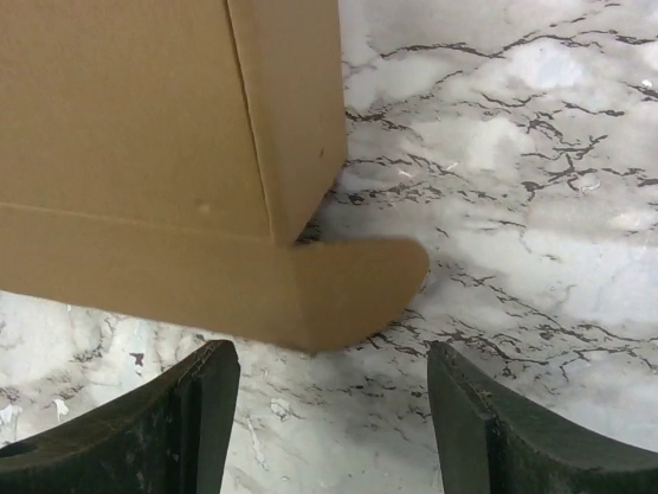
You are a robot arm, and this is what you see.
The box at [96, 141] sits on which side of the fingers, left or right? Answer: left
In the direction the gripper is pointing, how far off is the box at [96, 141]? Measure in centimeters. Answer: 3.3
